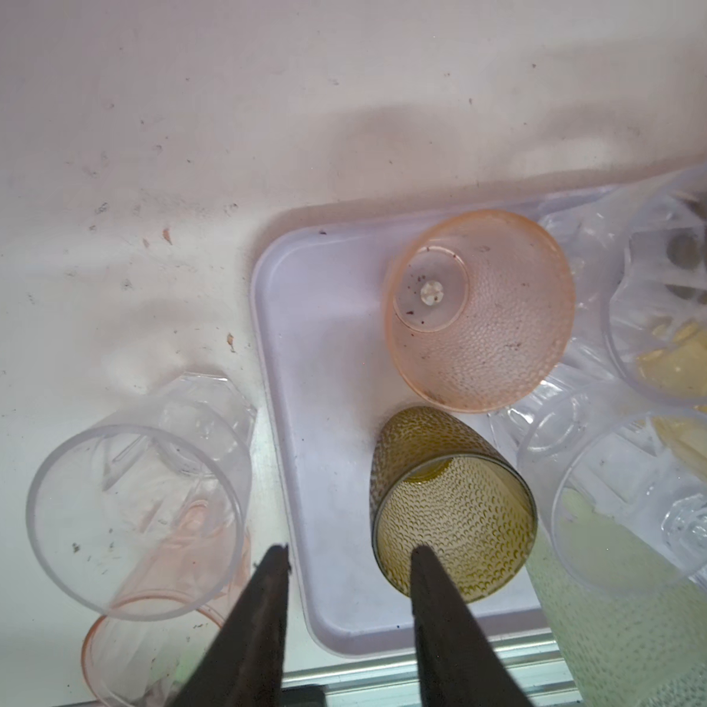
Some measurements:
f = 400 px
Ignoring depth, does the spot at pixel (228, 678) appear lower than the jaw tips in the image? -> yes
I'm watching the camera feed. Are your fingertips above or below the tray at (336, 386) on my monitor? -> below
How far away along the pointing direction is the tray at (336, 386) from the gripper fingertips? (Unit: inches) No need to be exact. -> approx. 6 inches
